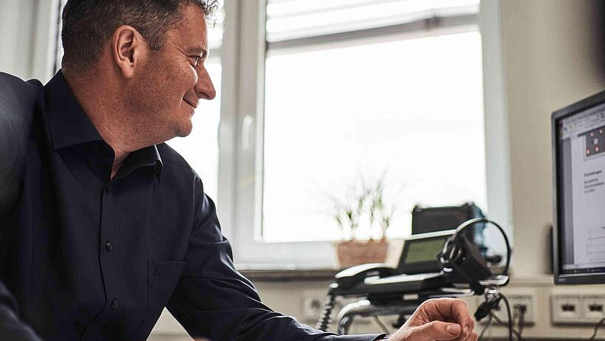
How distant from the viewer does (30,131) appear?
2.98 feet

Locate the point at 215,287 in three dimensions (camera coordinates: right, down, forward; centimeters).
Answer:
(-15, 20, 113)

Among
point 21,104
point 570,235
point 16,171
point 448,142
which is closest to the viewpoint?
point 16,171

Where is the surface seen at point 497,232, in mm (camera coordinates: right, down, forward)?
(559, 178, 1874)

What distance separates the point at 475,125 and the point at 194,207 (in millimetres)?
1163

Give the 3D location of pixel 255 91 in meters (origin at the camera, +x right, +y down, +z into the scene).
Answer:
(-0.17, -0.28, 2.35)

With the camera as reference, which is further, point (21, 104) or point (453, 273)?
point (453, 273)

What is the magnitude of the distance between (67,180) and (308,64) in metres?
1.54

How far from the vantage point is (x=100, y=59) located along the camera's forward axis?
1.04 m

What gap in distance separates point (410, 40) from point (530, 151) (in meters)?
0.67

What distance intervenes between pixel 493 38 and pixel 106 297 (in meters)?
1.50

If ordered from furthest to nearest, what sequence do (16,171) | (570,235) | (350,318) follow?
1. (350,318)
2. (570,235)
3. (16,171)

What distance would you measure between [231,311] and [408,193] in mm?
1096

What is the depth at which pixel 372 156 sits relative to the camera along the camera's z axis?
219cm

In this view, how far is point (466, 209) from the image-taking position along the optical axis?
1.67 meters

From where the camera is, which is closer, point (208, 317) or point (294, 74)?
point (208, 317)

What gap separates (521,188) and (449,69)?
555 millimetres

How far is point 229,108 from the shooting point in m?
2.36

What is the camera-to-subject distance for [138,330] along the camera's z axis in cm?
104

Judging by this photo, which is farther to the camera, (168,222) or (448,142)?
(448,142)

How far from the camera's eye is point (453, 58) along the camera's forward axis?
7.02 ft

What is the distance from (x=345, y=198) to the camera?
7.02 ft

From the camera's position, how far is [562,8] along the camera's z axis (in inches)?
21.9
